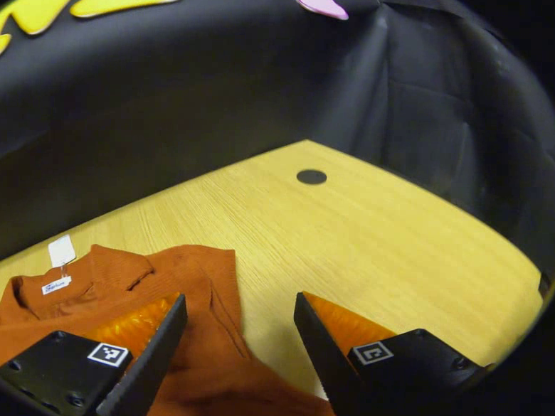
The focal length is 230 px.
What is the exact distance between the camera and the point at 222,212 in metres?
0.31

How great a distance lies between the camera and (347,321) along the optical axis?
0.11 m

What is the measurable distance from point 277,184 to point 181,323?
0.29 m

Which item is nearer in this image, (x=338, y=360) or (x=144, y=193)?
(x=338, y=360)

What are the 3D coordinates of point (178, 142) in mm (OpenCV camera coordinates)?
(-142, -111, 299)

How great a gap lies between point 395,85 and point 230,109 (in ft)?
2.20

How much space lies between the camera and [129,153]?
263 millimetres

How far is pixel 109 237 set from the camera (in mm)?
261

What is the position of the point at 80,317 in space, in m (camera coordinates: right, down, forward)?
(-0.199, 0.134, 0.143)

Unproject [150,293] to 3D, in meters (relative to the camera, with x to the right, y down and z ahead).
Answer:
(-0.121, 0.096, 0.183)

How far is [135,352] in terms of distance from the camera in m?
0.07

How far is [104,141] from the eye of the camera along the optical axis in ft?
0.74

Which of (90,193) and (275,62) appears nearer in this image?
(90,193)

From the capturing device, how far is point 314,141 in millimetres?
511

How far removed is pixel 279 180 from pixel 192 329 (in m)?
0.29

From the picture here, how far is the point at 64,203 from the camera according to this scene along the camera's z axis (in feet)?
0.74

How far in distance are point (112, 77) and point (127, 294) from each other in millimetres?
291

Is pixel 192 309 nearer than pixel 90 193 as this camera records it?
Yes

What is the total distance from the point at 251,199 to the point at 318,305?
0.769 ft

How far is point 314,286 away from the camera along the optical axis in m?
0.21

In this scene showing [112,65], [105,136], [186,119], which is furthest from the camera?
[186,119]

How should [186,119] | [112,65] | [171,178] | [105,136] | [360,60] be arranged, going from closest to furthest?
[112,65] < [105,136] < [186,119] < [171,178] < [360,60]

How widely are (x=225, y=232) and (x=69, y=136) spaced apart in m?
0.26
